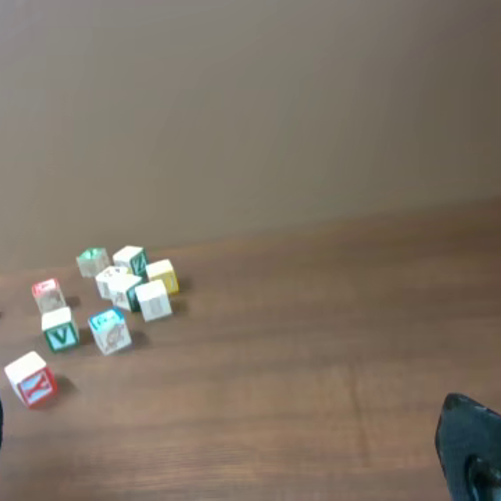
In the camera image, which way should you not move to go from the pale wooden cube located at x=150, y=292 toward the green-lettered cube located at x=59, y=324, left or right? Format: JSON
Answer: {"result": "right"}
Camera's view: is leftward or rightward the way to push the pale wooden cube located at x=150, y=292 so it ends up touching the green-lettered cube located at x=59, y=324? Format: JSON
Answer: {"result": "leftward"}
In the picture, is moving to the blue-edged cube located at x=107, y=326 from the centre a move away from or towards the right edge? Format: JSON
Answer: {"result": "away from"}
